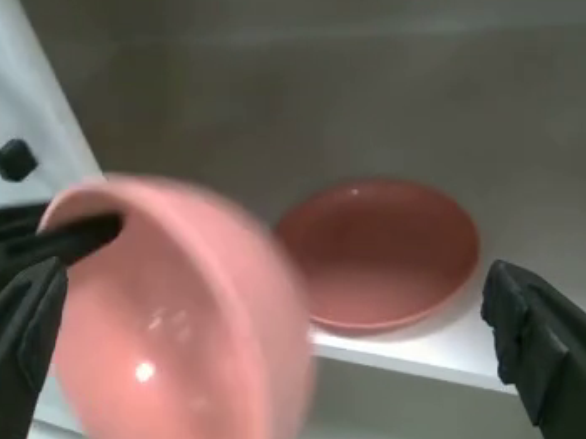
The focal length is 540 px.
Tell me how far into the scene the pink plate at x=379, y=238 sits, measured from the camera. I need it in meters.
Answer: approx. 0.417 meters
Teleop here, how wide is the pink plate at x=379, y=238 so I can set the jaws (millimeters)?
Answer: approx. 129 millimeters
